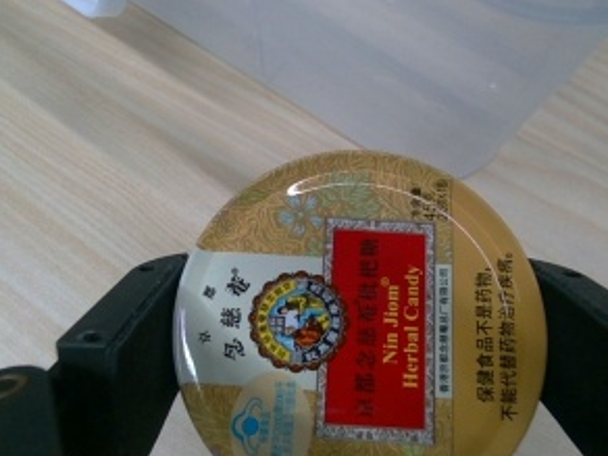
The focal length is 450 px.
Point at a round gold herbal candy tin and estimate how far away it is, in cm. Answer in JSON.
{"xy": [359, 334], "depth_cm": 7.8}
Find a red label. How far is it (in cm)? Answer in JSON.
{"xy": [375, 388], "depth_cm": 7.6}
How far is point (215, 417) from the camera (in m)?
0.076
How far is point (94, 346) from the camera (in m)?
0.062
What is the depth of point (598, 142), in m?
0.187
